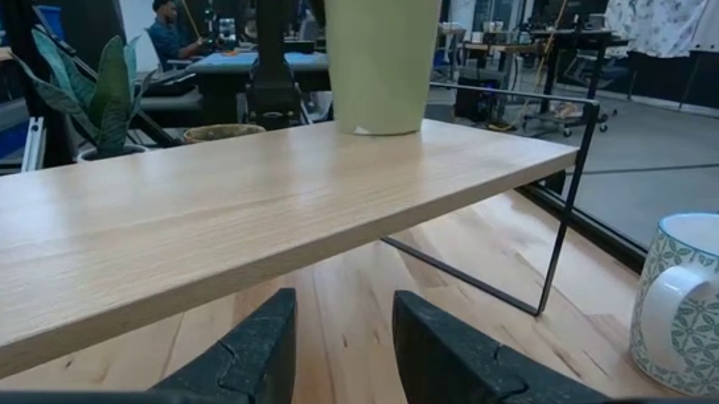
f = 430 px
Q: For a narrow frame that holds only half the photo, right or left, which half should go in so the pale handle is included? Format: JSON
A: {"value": "right"}
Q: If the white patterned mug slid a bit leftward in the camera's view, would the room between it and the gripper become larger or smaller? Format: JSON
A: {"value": "smaller"}
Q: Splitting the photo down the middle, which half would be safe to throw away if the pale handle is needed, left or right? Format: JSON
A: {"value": "left"}
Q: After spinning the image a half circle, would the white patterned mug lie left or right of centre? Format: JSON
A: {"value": "left"}
